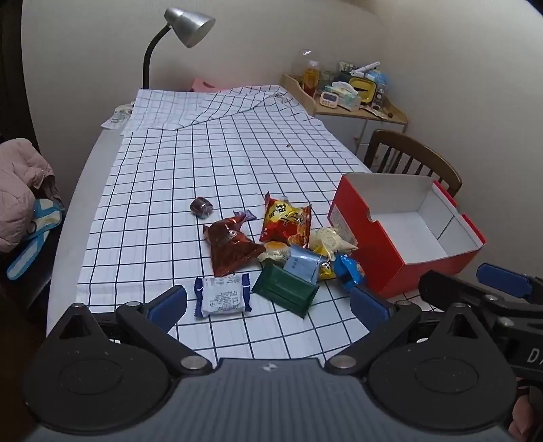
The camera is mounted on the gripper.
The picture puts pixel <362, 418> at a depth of 3.9cm.
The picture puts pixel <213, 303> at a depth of 34.7cm.
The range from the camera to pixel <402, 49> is 99.0cm.
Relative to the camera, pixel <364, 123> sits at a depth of 104.6cm.
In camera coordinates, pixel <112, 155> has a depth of 69.3cm.
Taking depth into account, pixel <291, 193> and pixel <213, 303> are 34.7cm apart.
